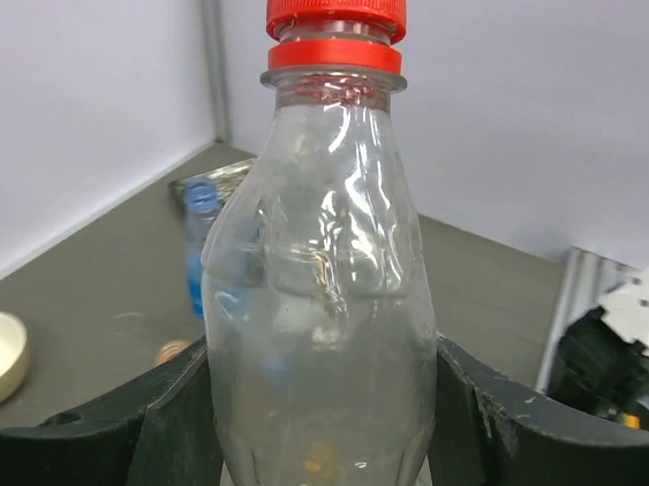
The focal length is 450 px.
Does moving the bottle near (321, 316) leftward, as the camera sees it, eat into the gap between it and the cap near (200, 195)?
yes

A helper must lay a rope straight from the camera to one object. Which requires the longest rope, the bottle near (321, 316) or the cap near (200, 195)?
the cap

In the camera image, which way should you move to go from the bottle near (321, 316) toward the cap near (200, 195), left or right?
left

Suppose a radar at the camera lens pinged once. Would the echo off the cap near (200, 195) arrive before the echo off the bottle near (321, 316)?
no

Using top-left origin pixel coordinates, which of the cap near (200, 195) or the bottle near (321, 316) has the minimum vertical coordinate?
the cap

